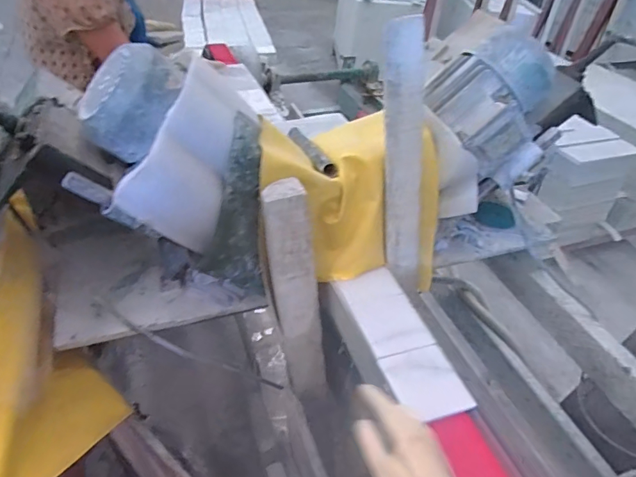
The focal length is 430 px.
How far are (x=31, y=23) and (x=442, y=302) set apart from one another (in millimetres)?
1586

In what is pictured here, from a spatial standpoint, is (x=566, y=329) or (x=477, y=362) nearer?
(x=566, y=329)

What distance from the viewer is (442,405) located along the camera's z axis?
608mm

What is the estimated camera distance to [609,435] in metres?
1.363

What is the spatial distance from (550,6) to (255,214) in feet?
8.094

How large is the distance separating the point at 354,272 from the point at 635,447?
42.93 inches

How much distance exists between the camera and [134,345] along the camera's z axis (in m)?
1.505

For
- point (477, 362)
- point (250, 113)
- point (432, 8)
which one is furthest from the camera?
point (432, 8)

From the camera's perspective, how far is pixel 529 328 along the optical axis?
1.686 metres

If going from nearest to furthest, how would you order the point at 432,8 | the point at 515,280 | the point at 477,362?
the point at 515,280
the point at 477,362
the point at 432,8

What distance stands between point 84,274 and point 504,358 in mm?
1272

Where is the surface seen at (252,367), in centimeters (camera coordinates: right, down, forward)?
(-20.6, 40.2, 133.1)

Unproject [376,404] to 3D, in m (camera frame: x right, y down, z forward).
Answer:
(0.063, 0.185, 0.493)

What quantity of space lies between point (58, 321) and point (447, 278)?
133.7 centimetres

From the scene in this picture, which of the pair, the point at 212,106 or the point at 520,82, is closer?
the point at 212,106

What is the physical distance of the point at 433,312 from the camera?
68.89 inches

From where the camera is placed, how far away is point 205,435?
1.328 metres

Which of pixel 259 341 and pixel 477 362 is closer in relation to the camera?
pixel 259 341

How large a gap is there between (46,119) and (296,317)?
0.492 meters

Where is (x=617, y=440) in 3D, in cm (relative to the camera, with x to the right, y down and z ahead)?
(84.6, 57.8, 134.0)

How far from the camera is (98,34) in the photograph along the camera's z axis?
1.088 m

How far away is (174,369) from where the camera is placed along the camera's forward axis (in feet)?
4.749

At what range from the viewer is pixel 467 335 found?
1.608 metres
